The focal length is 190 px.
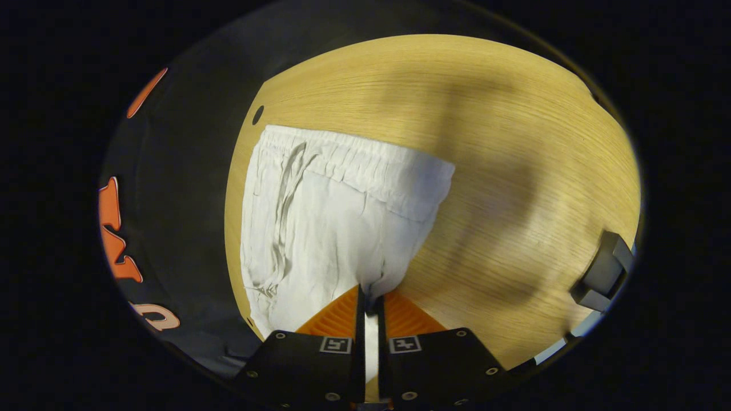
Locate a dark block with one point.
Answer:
[602,271]

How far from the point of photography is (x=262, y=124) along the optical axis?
11.41 inches

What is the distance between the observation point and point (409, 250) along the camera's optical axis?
0.398 ft

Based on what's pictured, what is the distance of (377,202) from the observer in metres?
0.131

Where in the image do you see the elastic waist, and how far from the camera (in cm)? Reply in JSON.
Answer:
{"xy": [365, 165], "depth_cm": 13.8}

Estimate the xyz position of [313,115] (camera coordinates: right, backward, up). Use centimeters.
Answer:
(-6.4, -18.8, 13.1)

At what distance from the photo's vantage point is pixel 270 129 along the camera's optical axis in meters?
0.243

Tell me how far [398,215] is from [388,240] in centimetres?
2.1

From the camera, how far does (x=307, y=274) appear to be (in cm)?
18.2

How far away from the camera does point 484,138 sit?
90 mm

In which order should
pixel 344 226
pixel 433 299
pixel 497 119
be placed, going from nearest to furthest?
1. pixel 497 119
2. pixel 433 299
3. pixel 344 226

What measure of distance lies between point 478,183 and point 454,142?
0.034 m

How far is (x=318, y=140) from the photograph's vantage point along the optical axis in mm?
173

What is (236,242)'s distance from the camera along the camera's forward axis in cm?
38.3

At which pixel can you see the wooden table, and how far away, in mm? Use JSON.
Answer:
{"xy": [514, 143], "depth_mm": 78}

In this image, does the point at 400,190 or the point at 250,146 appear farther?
the point at 250,146

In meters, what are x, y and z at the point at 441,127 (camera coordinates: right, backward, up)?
(0.051, -0.107, 0.065)

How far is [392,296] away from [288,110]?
12.13 inches

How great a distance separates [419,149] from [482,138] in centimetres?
4.5

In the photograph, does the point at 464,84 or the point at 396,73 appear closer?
the point at 464,84
